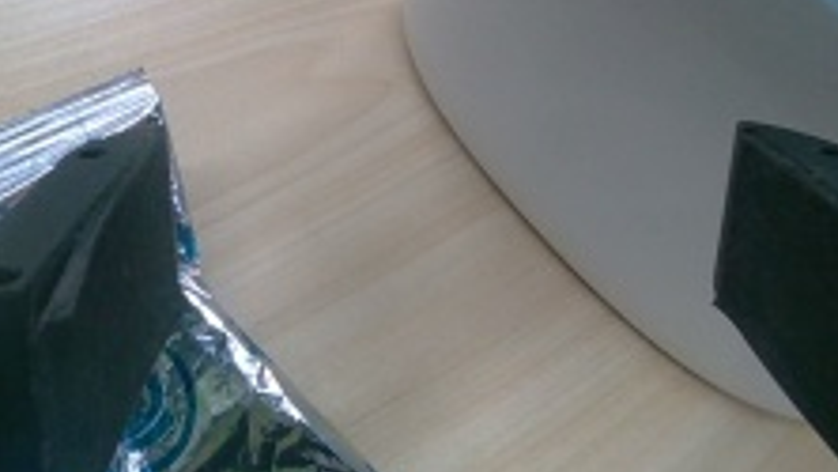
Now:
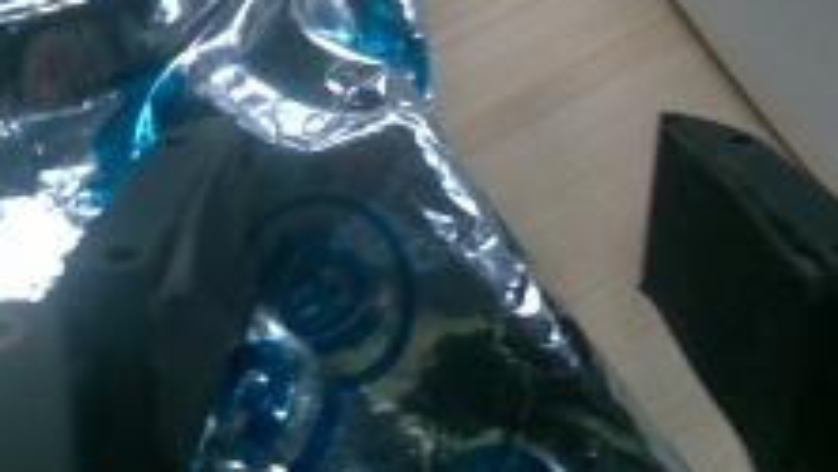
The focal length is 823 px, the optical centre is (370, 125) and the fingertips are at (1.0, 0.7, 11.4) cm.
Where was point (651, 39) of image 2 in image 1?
[477, 208]
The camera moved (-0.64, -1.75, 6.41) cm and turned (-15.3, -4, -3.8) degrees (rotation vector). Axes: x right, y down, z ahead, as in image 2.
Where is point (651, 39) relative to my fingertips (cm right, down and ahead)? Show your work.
Match in image 1: (477, 208)
Lens distortion: small
With the camera's turn undone = (477, 208) rotated by (15.3, 4, 3.8) degrees = (539, -5)
Shift in x = 539 − 651 = -112 px
Pixels from centre = 539 − 370 = 169 px
Depth = (focal length × move right − pixels from centre × move ahead) / shift = (823 × (-0.64) − 169 × 6.41) / (-112) = (-526.72 − 1083.29) / (-112) = -1610.01 / (-112) = 14.4 cm
Right of the camera = (x − centre x) × depth / focal length = (651 − 370) × 14.4 / 823 = 4.9 cm
Down from the camera = (y − centre y) × depth / focal length = (39 − 125) × 14.4 / 823 = -1.5 cm
From the fingertips = (right, down, depth) − fingertips = (4.9, -1.5, 14.4) − (1.0, 0.7, 11.4) = (3.9, -2.2, 3.0) cm
If I closed now, would that point be between the fingertips? no
